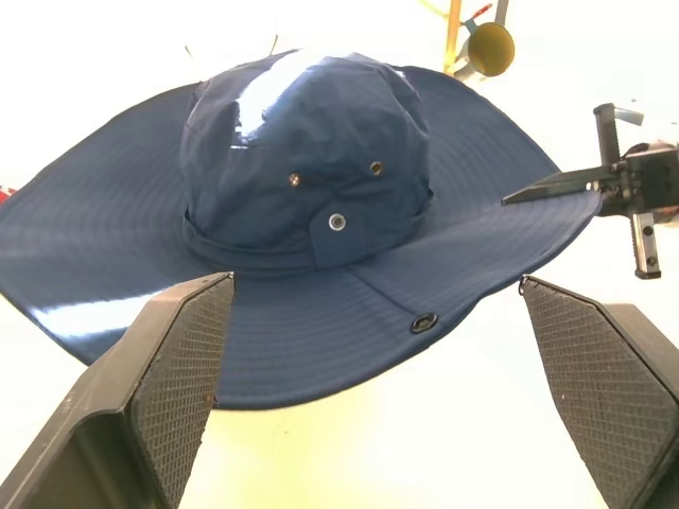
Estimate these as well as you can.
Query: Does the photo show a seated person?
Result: no
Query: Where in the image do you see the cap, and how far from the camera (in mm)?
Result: (x=307, y=170), 200 mm
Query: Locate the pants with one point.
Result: The camera can't see the pants from here.
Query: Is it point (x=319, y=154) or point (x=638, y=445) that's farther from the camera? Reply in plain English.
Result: Comparing point (x=319, y=154) with point (x=638, y=445), the object at greater depth is point (x=319, y=154).
